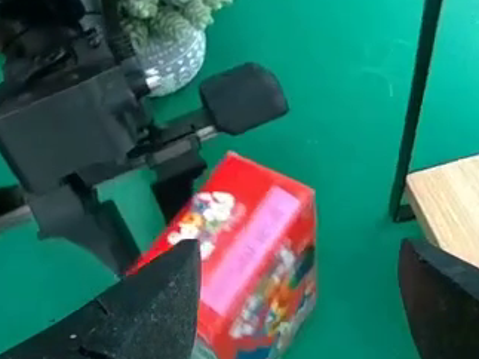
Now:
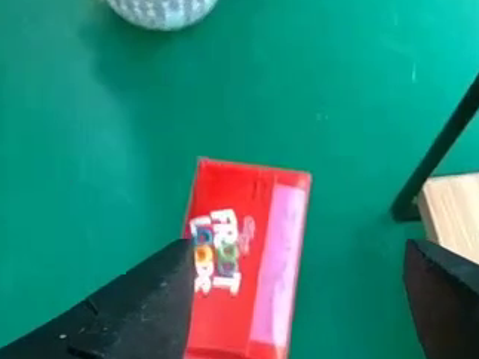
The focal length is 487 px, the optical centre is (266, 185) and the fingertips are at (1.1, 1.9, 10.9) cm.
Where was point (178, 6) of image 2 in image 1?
[167, 73]
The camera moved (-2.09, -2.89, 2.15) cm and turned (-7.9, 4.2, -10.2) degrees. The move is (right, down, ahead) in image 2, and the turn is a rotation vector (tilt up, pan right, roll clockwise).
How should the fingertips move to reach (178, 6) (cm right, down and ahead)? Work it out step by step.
Same point in image 1: (167, 73)
Lens distortion: small
Without the rotation = (167, 73) rotated by (7.9, -4.2, 10.2) degrees = (153, -23)
Shift in y = -23 - 6 = -29 px
Pixels from centre = -23 - 185 = -208 px
Depth = (focal length × move down - pixels from centre × move ahead) / shift = (487 × (-2.89) - (-208) × 2.15) / (-29) = (-1407.43 - (-447.2)) / (-29) = -960.23 / (-29) = 33.1 cm
Right of the camera = (x - centre x) × depth / focal length = (178 - 266) × 33.1 / 487 = -6.0 cm
Down from the camera = (y - centre y) × depth / focal length = (6 - 185) × 33.1 / 487 = -12.2 cm
From the fingertips = (right, down, depth) - fingertips = (-6.0, -12.2, 33.1) - (1.1, 1.9, 10.9) = (-7.1, -14.1, 22.2) cm
Is that point where the fingertips would close? no
